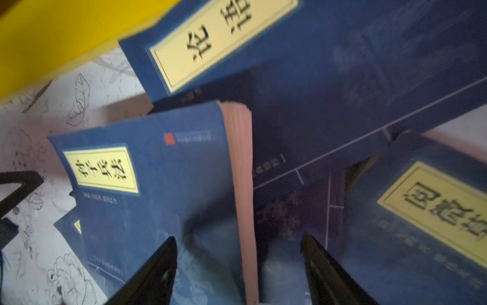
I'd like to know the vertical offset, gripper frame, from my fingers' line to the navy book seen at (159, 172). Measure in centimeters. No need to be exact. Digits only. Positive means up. 3
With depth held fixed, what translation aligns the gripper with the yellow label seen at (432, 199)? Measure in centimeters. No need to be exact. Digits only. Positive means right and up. [10, 2]
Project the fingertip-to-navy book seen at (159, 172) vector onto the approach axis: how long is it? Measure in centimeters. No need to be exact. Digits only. 2
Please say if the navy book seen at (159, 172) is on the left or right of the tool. left
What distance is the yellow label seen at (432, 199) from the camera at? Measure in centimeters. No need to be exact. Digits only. 9
